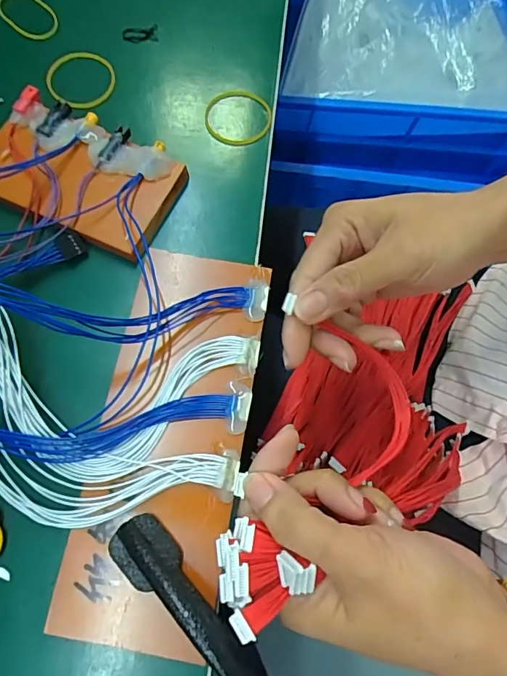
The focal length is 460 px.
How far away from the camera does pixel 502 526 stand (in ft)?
1.031

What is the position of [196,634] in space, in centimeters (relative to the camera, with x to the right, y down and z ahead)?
(-2.2, 11.5, 17.8)

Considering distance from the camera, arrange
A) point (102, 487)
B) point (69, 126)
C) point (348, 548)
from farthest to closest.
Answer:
point (69, 126)
point (102, 487)
point (348, 548)

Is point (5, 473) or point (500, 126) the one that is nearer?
point (5, 473)

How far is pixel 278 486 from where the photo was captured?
0.705ft

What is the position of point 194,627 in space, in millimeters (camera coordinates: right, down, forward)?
(-23, 113, 179)

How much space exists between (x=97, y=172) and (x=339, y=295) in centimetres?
16.8

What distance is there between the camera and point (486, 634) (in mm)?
188

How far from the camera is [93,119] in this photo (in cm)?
29.1

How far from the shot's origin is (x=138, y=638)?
0.205 metres

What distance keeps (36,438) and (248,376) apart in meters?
0.109

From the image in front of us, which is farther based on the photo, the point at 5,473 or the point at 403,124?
the point at 403,124

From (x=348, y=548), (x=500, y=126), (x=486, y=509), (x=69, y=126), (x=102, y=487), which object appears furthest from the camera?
(x=500, y=126)

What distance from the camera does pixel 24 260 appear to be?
0.848 feet

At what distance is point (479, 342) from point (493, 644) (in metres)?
0.248

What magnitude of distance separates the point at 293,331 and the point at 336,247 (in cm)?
5.4

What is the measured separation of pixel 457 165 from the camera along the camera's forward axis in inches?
28.75

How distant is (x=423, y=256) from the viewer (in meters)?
0.243

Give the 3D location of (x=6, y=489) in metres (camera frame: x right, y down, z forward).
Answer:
(-0.122, 0.075, 0.224)

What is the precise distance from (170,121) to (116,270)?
68.5 centimetres

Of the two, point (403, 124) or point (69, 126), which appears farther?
point (403, 124)

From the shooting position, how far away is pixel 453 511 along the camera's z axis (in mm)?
326

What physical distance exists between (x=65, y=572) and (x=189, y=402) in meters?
0.096
